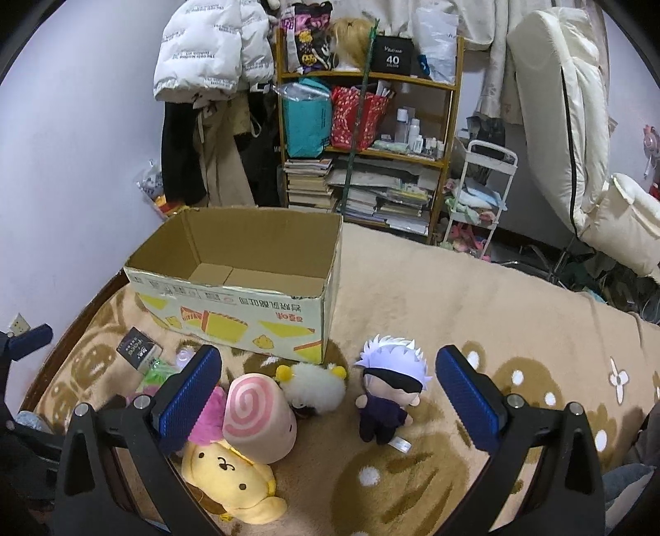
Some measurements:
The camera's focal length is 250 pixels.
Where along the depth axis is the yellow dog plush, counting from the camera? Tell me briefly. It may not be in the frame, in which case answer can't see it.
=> 15.2 centimeters from the camera.
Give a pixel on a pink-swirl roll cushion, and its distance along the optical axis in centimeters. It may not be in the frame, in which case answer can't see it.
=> (258, 417), 17.7 centimeters
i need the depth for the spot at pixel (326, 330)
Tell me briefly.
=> I'd estimate 25.2 centimeters.
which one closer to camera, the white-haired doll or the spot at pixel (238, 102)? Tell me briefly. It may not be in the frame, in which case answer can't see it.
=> Pretty sure it's the white-haired doll.
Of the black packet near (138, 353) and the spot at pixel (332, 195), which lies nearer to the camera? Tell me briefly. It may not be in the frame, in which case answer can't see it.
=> The black packet near (138, 353).
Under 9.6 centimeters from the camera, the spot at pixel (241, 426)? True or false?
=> false
